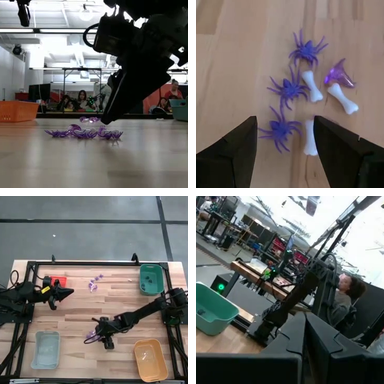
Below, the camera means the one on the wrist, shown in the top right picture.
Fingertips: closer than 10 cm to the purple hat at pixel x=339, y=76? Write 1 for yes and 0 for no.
1
